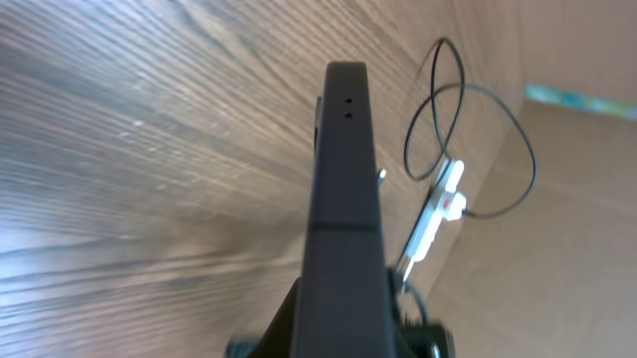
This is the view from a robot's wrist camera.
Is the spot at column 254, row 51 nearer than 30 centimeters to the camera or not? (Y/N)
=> Y
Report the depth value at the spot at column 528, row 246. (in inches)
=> About 32.4 inches
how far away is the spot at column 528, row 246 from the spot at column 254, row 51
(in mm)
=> About 866 millimeters
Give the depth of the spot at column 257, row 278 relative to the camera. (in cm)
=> About 34.2 centimeters
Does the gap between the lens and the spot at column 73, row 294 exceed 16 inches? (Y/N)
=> N
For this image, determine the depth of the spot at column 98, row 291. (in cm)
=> About 22.2 centimeters
